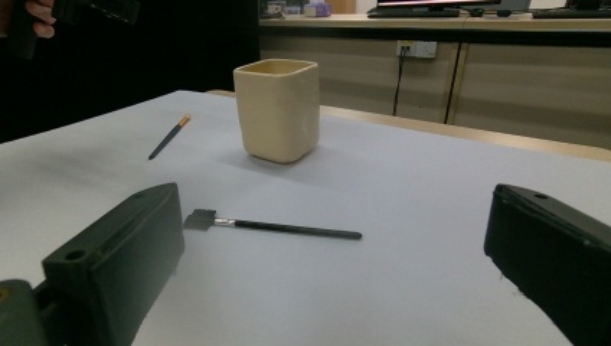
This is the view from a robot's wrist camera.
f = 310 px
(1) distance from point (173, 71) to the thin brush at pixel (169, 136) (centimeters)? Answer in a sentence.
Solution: A string stretched from point (173, 71) to the thin brush at pixel (169, 136) would measure 91.4 cm.
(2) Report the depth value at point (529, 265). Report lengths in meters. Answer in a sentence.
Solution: Seen from the camera, point (529, 265) lies at a depth of 0.073 m.
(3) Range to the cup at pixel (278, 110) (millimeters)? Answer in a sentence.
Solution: Looking through the camera, the cup at pixel (278, 110) is about 347 mm away.
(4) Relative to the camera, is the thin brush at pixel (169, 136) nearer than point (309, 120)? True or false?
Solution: False.
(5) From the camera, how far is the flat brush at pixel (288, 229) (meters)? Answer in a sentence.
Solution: From the viewpoint of this photo, the flat brush at pixel (288, 229) is 0.282 m away.
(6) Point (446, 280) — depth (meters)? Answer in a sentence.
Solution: From where the picture was taken, point (446, 280) is about 0.229 m away.
